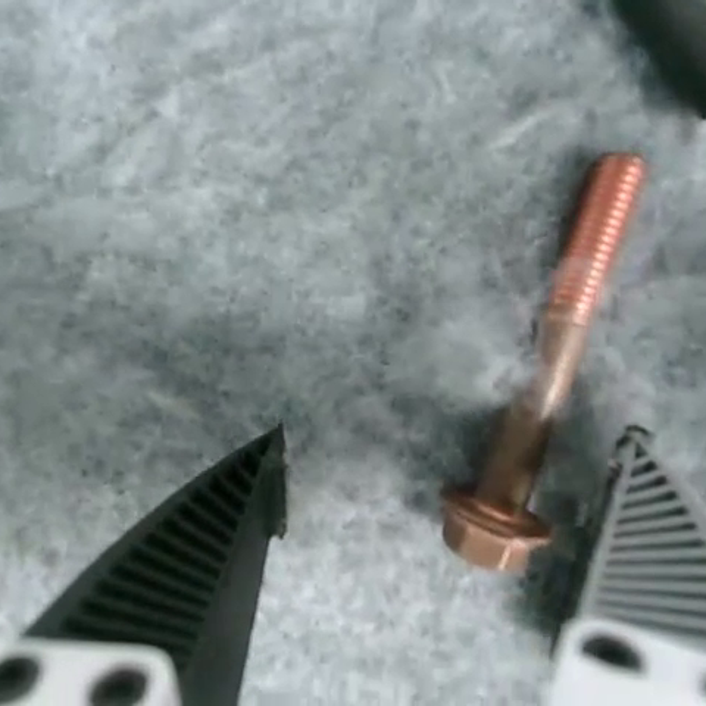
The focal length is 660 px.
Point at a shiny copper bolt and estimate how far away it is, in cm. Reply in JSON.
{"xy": [547, 368], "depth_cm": 11.6}
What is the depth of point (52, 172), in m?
0.118
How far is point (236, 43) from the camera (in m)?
0.113
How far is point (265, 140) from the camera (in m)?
0.116
